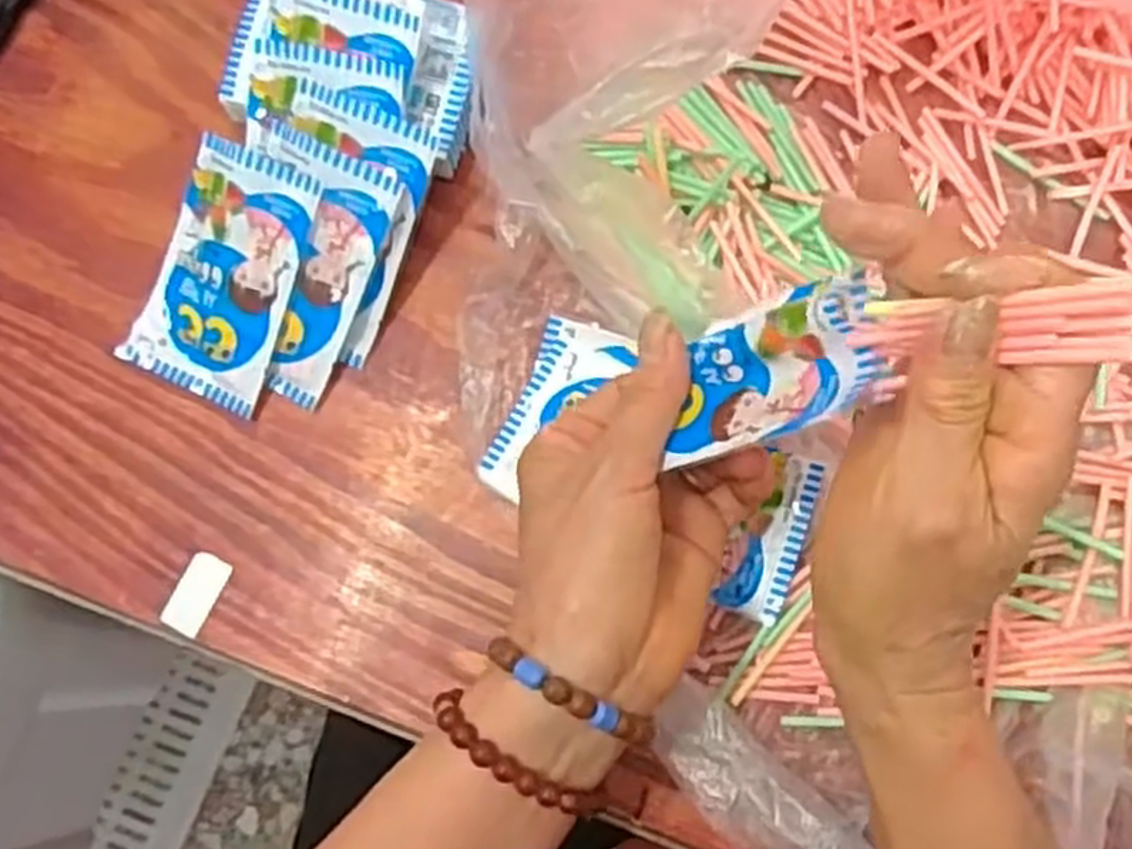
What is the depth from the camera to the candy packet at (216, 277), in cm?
44.1
